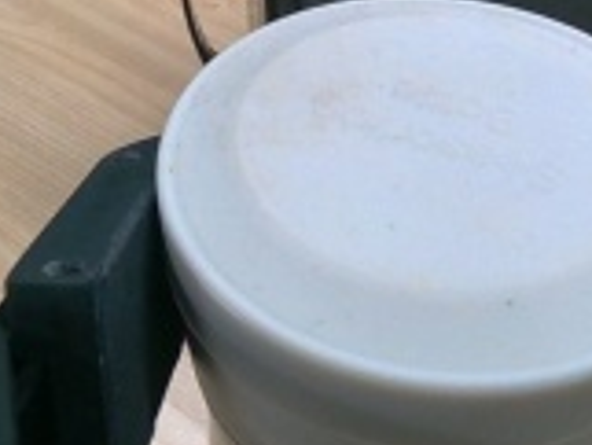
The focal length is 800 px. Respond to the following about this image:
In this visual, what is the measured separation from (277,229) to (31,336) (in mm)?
23

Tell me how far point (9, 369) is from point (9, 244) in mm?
245

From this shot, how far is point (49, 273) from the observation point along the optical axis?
67 millimetres

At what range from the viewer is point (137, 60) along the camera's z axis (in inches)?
14.44

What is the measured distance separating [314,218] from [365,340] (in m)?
0.011

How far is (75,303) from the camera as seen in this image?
0.067 m

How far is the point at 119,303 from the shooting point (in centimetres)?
7.1

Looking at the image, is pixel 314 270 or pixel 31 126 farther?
pixel 31 126

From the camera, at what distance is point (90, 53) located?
0.372 metres

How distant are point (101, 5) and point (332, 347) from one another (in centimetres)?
37.5

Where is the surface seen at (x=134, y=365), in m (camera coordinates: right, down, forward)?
(-0.015, 0.013, 0.076)

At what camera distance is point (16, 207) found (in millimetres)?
310

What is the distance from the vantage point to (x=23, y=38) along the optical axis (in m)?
0.380

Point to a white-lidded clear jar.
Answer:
(435, 255)

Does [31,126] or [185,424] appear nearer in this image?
[185,424]

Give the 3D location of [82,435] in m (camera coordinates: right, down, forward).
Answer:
(-0.018, 0.018, 0.072)

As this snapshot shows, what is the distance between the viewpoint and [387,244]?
0.060 metres
